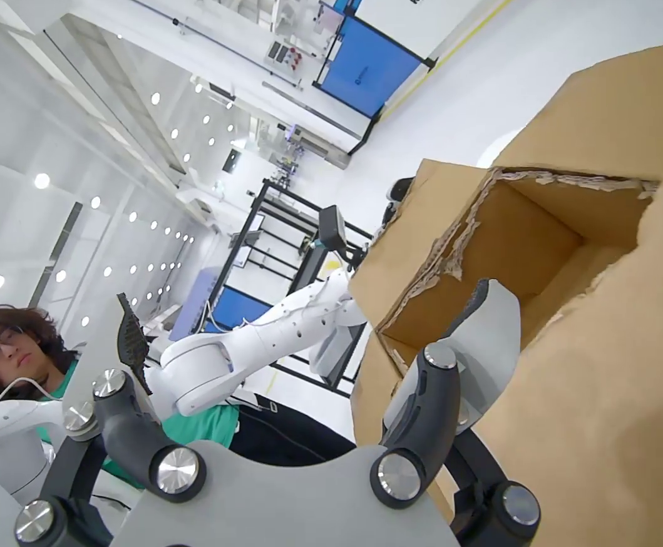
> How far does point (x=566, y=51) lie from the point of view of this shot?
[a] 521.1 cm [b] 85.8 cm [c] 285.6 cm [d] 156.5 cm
[d]
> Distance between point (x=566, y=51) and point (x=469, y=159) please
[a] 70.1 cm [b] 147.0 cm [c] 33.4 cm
[a]
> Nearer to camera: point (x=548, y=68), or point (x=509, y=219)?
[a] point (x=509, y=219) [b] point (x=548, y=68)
[a]
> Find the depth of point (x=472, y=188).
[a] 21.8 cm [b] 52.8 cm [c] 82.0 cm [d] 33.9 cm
[d]
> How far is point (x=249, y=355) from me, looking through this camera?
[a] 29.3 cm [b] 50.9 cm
[b]
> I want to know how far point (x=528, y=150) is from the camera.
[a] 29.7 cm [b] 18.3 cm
[a]
